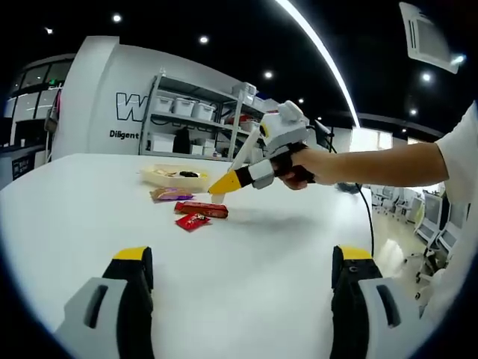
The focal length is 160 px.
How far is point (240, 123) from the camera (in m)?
3.072
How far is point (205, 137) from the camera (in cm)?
294.9
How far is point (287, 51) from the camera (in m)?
2.197
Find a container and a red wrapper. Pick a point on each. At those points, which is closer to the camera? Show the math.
Container: pixel (183, 106), depth ~ 200.1 cm
Red wrapper: pixel (218, 211), depth ~ 25.0 cm
Depths: 25.0 < 200.1
Closer to the camera: red wrapper
